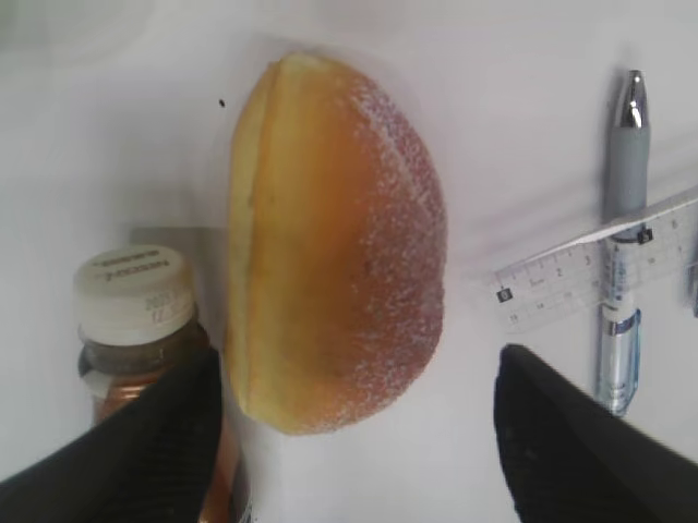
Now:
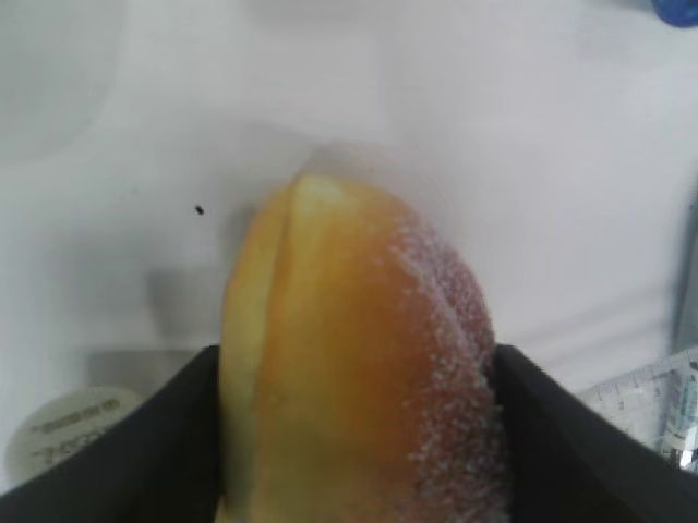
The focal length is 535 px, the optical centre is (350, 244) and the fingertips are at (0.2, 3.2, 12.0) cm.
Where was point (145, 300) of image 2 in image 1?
[177, 179]
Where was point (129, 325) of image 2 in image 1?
[164, 203]
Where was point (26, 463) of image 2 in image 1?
[92, 280]
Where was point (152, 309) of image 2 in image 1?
[181, 187]
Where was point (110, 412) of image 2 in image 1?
[152, 256]
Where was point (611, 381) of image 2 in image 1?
[549, 252]
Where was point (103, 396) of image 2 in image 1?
[145, 249]
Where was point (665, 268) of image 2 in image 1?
[591, 161]
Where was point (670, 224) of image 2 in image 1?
[592, 121]
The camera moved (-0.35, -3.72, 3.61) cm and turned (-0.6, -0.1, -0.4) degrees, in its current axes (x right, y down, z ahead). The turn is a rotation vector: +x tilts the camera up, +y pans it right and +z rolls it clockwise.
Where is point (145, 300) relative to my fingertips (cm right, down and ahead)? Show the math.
Match in image 1: (177, 179)
Lens distortion: small
With the camera's turn undone = (177, 179) rotated by (0.6, 0.1, 0.4) degrees = (178, 172)
Parallax in y = 172 - 300 = -128 px
Pixels from centre = 172 - 244 = -72 px
Depth = (focal length × move down - pixels from centre × move ahead) / parallax = (535 × (-3.72) - (-72) × 3.61) / (-128) = (-1990.2 - (-259.92)) / (-128) = -1730.28 / (-128) = 13.5 cm
Right of the camera = (x - centre x) × depth / focal length = (145 - 350) × 13.5 / 535 = -5.2 cm
Down from the camera = (y - centre y) × depth / focal length = (300 - 244) × 13.5 / 535 = 1.4 cm
Offset = (right, down, depth) - fingertips = (-5.2, 1.4, 13.5) - (0.2, 3.2, 12.0) = (-5.4, -1.8, 1.5) cm
Would the fingertips close on that exact spot? no
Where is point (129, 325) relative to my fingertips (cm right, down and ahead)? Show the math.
Match in image 1: (164, 203)
Lens distortion: small
With the camera's turn undone = (164, 203) rotated by (0.6, 0.1, 0.4) degrees = (165, 196)
Parallax in y = 196 - 325 = -129 px
Pixels from centre = 196 - 244 = -48 px
Depth = (focal length × move down - pixels from centre × move ahead) / parallax = (535 × (-3.72) - (-48) × 3.61) / (-129) = (-1990.2 - (-173.28)) / (-129) = -1816.92 / (-129) = 14.1 cm
Right of the camera = (x - centre x) × depth / focal length = (129 - 350) × 14.1 / 535 = -5.8 cm
Down from the camera = (y - centre y) × depth / focal length = (325 - 244) × 14.1 / 535 = 2.1 cm
Offset = (right, down, depth) - fingertips = (-5.8, 2.1, 14.1) - (0.2, 3.2, 12.0) = (-6.0, -1.1, 2.1) cm
Would the fingertips close on that exact spot? no
